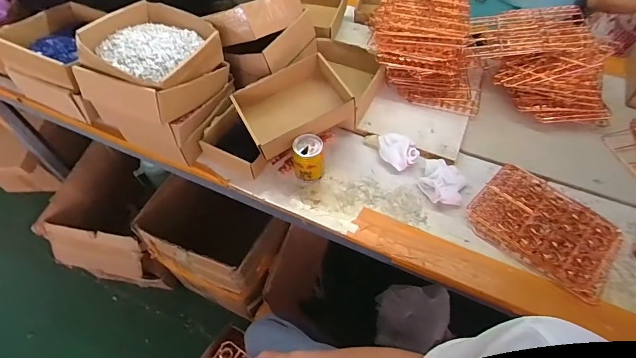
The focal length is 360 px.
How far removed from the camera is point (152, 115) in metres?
0.660

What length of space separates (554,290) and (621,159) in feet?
1.095

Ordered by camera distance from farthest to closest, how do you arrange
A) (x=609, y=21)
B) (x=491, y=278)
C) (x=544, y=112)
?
(x=609, y=21) → (x=544, y=112) → (x=491, y=278)

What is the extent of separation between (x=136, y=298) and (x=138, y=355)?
18.3 centimetres

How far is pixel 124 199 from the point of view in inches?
48.99

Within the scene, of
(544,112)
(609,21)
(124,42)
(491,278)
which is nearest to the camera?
(491,278)

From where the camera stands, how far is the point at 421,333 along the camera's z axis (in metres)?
1.152

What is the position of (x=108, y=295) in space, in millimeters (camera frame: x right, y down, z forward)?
(-708, 393, 1243)

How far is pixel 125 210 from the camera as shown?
1256 mm

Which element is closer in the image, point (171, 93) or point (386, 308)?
point (171, 93)

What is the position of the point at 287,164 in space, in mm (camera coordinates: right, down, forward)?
(-63, -31, 767)

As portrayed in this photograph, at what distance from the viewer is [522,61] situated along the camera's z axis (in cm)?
78.1

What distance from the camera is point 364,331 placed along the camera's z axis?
46.86 inches

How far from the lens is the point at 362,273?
119.4 cm

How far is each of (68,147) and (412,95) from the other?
1.244 meters

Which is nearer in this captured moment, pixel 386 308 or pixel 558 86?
pixel 558 86

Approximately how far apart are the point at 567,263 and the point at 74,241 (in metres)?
1.201

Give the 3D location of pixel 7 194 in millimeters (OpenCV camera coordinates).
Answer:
(-1239, 63, 1467)

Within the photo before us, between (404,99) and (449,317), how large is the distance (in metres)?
0.711

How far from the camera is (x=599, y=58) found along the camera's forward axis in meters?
0.757

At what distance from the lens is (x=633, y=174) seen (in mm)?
713

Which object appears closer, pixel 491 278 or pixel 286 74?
pixel 491 278

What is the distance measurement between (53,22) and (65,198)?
0.514 meters
